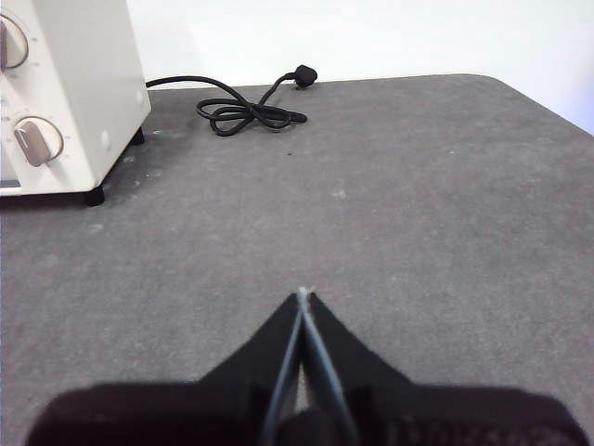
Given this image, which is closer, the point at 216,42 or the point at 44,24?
the point at 44,24

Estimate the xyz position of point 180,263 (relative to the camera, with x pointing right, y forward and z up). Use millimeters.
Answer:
(-98, 330, -33)

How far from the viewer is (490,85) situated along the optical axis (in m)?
0.701

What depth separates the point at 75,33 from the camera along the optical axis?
0.343 m

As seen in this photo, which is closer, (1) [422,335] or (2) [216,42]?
(1) [422,335]

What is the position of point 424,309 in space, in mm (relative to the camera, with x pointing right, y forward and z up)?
(82, 286, -60)

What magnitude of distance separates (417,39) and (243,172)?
17.00 inches

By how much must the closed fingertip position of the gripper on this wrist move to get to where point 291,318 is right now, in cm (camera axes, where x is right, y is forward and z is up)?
(-0.3, -2.7, 0.1)

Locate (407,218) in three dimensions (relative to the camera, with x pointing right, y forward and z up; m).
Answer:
(0.093, 0.377, 0.003)

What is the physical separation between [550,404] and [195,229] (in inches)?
13.32

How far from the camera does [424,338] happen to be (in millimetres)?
266

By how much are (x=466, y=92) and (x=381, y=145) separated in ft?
0.833

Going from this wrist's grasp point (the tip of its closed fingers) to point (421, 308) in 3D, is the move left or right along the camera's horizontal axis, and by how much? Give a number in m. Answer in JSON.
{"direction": "right", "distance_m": 0.081}

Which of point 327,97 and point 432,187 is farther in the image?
point 327,97

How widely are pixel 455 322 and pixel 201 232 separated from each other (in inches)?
8.49

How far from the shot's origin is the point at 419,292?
11.78 inches

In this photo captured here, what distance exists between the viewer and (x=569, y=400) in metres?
0.230

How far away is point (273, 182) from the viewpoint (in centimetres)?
43.8

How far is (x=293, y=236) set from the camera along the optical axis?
0.358 m

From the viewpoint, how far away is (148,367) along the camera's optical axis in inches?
9.85

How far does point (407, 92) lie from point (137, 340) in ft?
1.872

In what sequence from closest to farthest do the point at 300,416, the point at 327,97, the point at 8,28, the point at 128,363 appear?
the point at 300,416, the point at 128,363, the point at 8,28, the point at 327,97

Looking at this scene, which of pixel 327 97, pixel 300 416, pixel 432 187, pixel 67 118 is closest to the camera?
pixel 300 416

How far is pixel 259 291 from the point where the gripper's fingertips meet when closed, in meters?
0.174

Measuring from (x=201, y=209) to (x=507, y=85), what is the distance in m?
0.569

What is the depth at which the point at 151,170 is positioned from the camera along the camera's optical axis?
0.464 meters

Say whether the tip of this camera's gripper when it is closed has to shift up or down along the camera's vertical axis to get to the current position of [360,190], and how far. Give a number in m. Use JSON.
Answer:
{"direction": "up", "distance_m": 0.058}
